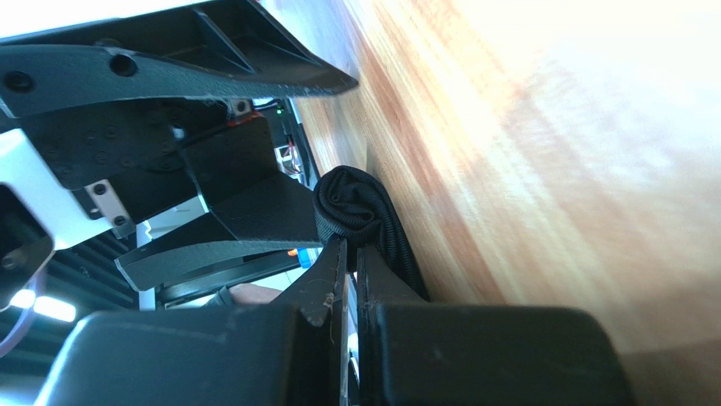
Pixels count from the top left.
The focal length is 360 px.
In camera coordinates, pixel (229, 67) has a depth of 140 millimeters.
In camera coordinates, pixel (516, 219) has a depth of 61 millimeters.
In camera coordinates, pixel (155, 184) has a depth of 194 millimeters.
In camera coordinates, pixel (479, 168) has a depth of 67 millimeters.
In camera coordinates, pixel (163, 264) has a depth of 188 millimeters.
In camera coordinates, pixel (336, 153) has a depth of 239 millimeters.
